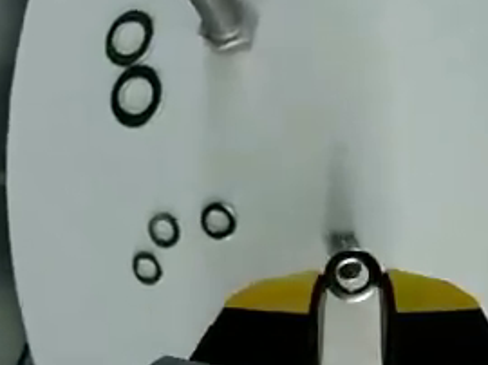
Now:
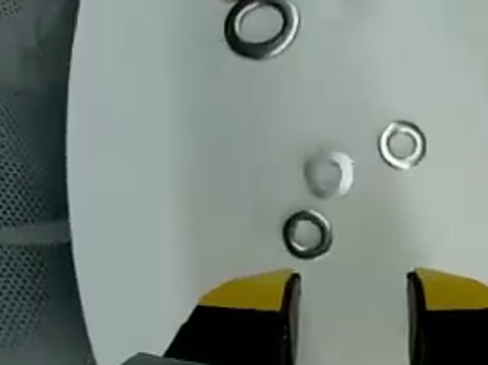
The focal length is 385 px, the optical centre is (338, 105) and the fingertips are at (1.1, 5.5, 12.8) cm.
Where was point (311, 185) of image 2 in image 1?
[153, 235]
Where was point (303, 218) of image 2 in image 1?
[146, 257]
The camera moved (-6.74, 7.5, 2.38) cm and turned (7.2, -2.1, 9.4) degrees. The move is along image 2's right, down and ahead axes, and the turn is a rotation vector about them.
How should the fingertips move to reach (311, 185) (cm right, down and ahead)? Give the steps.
In image 1: (153, 235)
Lens distortion: too large to triangulate
Depth by eye ≈ 14.7 cm
Right of the camera = (x - centre x) · depth / focal length = (311 - 338) · 14.7 / 385 = -1.0 cm
Down from the camera = (y - centre y) · depth / focal length = (185 - 105) · 14.7 / 385 = 3.1 cm
Offset = (right, down, depth) - fingertips = (-1.0, 3.1, 14.7) - (1.1, 5.5, 12.8) = (-2.1, -2.4, 1.9) cm
Between the fingers? no
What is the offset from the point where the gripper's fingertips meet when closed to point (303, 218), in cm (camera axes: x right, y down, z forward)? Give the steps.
In image 1: (146, 257)
Lens distortion: too large to triangulate
Depth by eye ≈ 14.3 cm
Right of the camera ≈ -1.3 cm
Down from the camera ≈ 4.4 cm
Offset = (right, down, depth) - fingertips = (-1.3, 4.4, 14.3) - (1.1, 5.5, 12.8) = (-2.4, -1.1, 1.5) cm
Between the fingers? no
